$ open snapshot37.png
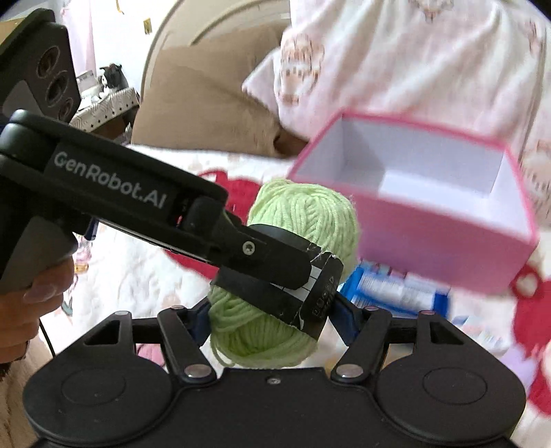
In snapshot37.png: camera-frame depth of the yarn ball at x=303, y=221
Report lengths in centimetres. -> approximately 12.8cm
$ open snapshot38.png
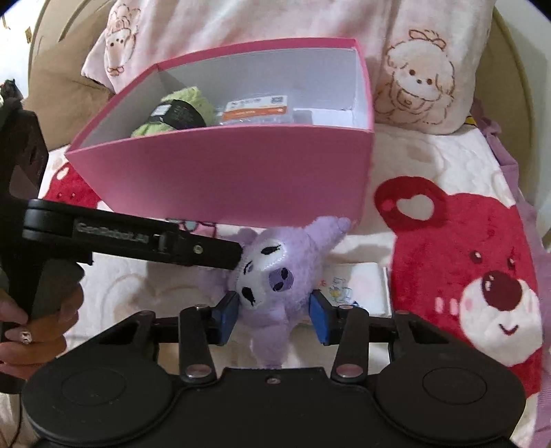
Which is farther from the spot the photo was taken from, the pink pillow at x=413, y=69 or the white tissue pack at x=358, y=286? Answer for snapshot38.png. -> the pink pillow
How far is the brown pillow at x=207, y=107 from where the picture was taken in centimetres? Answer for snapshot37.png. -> approximately 50.5cm
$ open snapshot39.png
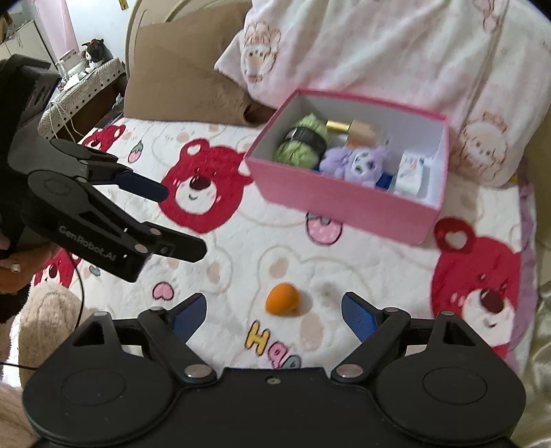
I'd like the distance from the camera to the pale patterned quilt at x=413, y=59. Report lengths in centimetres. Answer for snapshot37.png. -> approximately 28.4cm
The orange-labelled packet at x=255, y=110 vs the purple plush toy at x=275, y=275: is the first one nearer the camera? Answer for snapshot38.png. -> no
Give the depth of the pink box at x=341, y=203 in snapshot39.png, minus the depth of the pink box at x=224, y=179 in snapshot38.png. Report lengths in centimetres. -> 16.6cm
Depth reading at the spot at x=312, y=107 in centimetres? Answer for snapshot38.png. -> approximately 32.0cm
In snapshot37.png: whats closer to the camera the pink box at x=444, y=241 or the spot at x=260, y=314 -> the spot at x=260, y=314
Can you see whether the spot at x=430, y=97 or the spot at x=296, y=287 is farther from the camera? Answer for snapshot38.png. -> the spot at x=430, y=97
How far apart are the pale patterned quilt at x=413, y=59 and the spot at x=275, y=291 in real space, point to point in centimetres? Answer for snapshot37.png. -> approximately 41.2cm
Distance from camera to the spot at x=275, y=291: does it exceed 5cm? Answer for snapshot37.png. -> yes
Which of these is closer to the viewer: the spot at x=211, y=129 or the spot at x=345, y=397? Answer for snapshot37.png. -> the spot at x=345, y=397
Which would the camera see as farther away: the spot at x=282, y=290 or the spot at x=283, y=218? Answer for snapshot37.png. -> the spot at x=283, y=218
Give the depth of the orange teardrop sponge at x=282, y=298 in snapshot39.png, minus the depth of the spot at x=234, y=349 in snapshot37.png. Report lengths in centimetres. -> 21.9cm
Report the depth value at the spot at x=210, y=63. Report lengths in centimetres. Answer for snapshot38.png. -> approximately 28.1cm
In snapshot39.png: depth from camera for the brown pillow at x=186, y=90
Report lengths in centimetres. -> approximately 57.3cm
